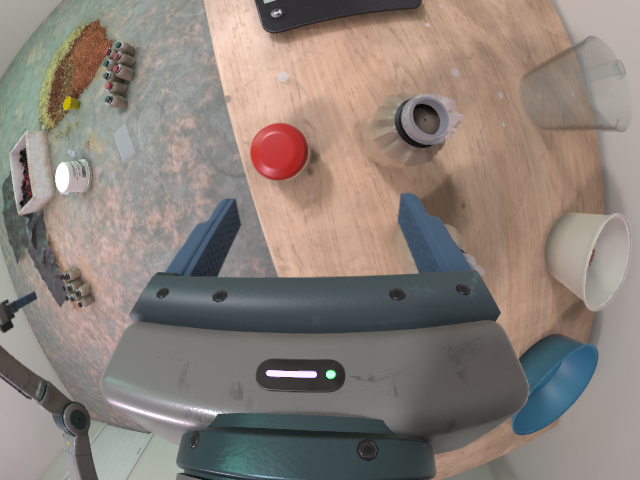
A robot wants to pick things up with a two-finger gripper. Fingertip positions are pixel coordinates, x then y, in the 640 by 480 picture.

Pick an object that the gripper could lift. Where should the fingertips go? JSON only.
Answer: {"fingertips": [[409, 169], [420, 84]]}

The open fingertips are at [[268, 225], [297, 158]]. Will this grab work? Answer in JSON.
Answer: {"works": false, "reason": "finger_hits_object"}

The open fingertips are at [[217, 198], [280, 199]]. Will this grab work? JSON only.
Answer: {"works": false, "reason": "misses"}

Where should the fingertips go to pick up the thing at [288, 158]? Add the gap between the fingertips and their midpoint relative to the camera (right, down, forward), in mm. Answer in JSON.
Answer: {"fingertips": [[265, 186], [299, 120]], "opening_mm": 83, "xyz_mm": [-42, -96, 285]}

